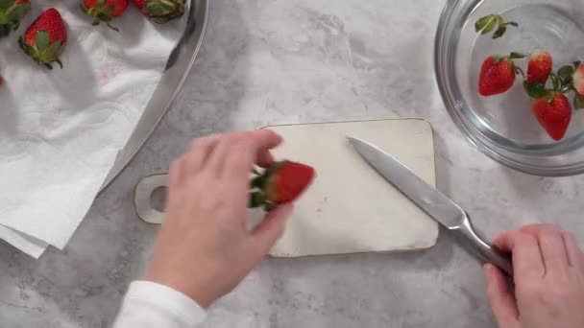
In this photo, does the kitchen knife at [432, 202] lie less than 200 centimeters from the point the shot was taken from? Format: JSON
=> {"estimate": true}
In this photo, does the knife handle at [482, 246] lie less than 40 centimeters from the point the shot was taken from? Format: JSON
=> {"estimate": false}
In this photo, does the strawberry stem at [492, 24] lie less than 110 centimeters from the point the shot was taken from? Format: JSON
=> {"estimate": true}
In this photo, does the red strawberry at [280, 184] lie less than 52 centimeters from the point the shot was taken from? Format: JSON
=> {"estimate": false}
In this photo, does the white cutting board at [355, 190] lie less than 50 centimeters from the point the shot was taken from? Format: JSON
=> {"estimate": false}
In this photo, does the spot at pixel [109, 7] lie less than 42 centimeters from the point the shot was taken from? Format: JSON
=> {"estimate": false}
